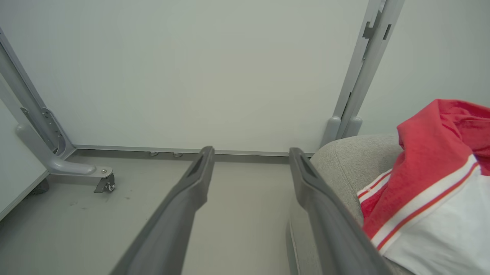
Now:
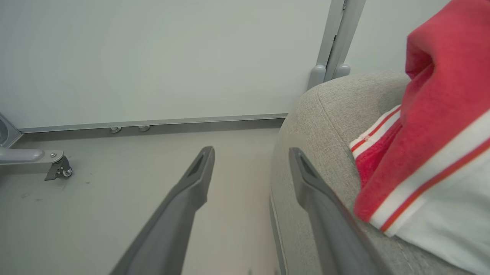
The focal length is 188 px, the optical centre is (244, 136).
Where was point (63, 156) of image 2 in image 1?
[111, 173]
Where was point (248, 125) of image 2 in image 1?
[269, 160]
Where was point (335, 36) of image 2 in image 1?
[350, 92]
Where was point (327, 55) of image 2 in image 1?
[342, 108]
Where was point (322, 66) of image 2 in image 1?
[338, 117]
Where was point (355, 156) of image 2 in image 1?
[360, 201]
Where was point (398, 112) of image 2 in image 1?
[389, 175]
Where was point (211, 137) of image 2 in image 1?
[236, 169]
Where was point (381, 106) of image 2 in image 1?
[380, 166]
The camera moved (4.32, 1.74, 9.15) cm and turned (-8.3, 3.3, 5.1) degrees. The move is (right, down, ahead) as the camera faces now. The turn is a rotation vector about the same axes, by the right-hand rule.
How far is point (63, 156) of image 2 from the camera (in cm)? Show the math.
Match in image 1: (111, 173)
Lens distortion: too large to triangulate
Depth by eye ≈ 51.0 cm
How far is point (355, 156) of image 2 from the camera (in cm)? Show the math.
Match in image 1: (360, 201)
Lens distortion: small
Corrected for the turn = (360, 201) rotated by (8.3, -3.3, -5.1) degrees = (346, 161)
Parallax in x = 346 - 355 = -9 px, too small to triangulate
Depth by eye ≈ 15.6 cm
